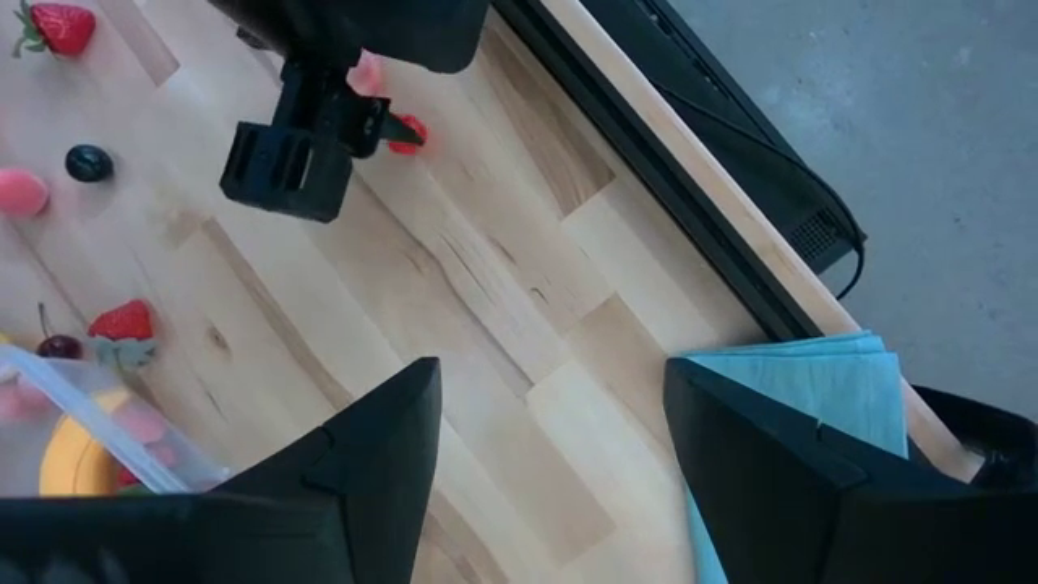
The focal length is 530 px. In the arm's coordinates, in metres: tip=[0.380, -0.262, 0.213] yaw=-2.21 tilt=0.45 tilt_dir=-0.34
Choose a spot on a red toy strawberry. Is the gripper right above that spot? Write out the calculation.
Red toy strawberry: pixel (120, 333)
Going straight down, the gripper lands at: (583, 343)
Offset right in the picture ≈ -0.292 m
Offset up in the picture ≈ 0.005 m
Picture right, in the arm's axes = (cos(yaw), sin(yaw)) = (cos(-2.21), sin(-2.21)) = (-0.597, -0.803)
Picture up, in the arm's axes = (-sin(yaw), cos(yaw)) = (0.803, -0.597)
Move = offset right × picture right + offset up × picture up = -0.292 × (-0.597, -0.803) + 0.005 × (0.803, -0.597) = (0.178, 0.231) m
Target = tip + move = (0.380, -0.262) + (0.178, 0.231) = (0.558, -0.031) m
Distance to move = √(0.178² + 0.231²) = 0.292 m
Lined up (within 0.02 m)? 0.292 ≥ 0.02, so no
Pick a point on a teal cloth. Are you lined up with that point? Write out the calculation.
Teal cloth: pixel (831, 375)
Going straight down, the gripper lands at: (583, 343)
Offset right in the picture ≈ 0.133 m
Offset up in the picture ≈ -0.016 m
Picture right, in the arm's axes = (cos(yaw), sin(yaw)) = (cos(-2.21), sin(-2.21)) = (-0.597, -0.803)
Picture up, in the arm's axes = (-sin(yaw), cos(yaw)) = (0.803, -0.597)
Move = offset right × picture right + offset up × picture up = 0.133 × (-0.597, -0.803) + (-0.016) × (0.803, -0.597) = (-0.092, -0.097) m
Target = tip + move = (0.380, -0.262) + (-0.092, -0.097) = (0.288, -0.359) m
Distance to move = √((-0.092)² + (-0.097)²) = 0.134 m
Lined up (within 0.02 m)? 0.134 ≥ 0.02, so no
